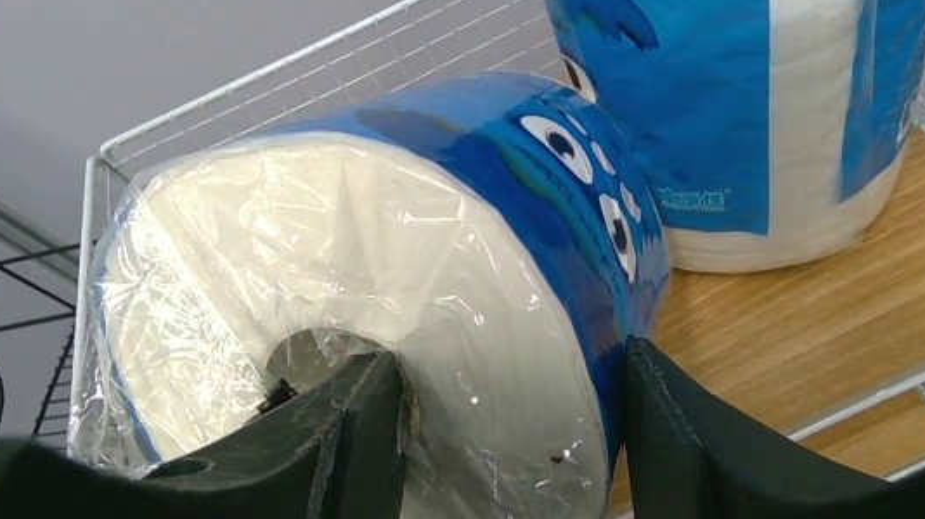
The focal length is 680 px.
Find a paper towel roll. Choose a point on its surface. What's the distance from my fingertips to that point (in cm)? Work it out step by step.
Where the fingertips would meet: pixel (519, 350), depth ≈ 14.9 cm
Paper towel roll: pixel (463, 225), depth ≈ 10.9 cm
Ahead = object depth - fingertip depth = 10.9 - 14.9 = -4.0 cm
Right of the fingertips ≈ -0.8 cm
Down from the fingertips ≈ -2.5 cm
Straight-line distance = sqrt(ahead^2 + right^2 + down^2) = sqrt((-4.0)^2 + (-0.8)^2 + (-2.5)^2) = 4.8 cm
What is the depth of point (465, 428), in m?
0.120
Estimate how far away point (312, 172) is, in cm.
11.3
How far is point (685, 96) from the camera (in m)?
0.167
